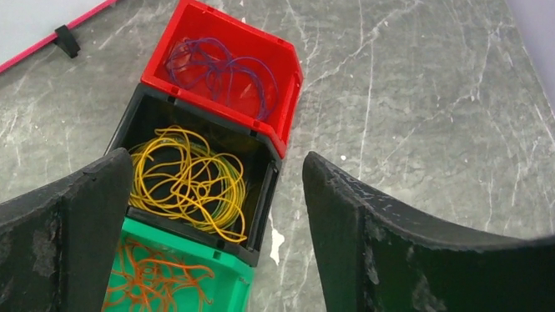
distance from fingertips to the red square plastic bin near [248, 93]? Measure in centimetres. 32.3 centimeters.
How far are the gripper fingertips from the green square plastic bin near [225, 289]? Measure in centimetres. 25.8 centimeters.
Operator question: is the black square plastic bin near [157, 111] on the right of the gripper? No.
How far forward must the end effector still travel before its fingertips come level with the black square plastic bin near [157, 111]? Measure in centimetres. 15.1 centimeters.
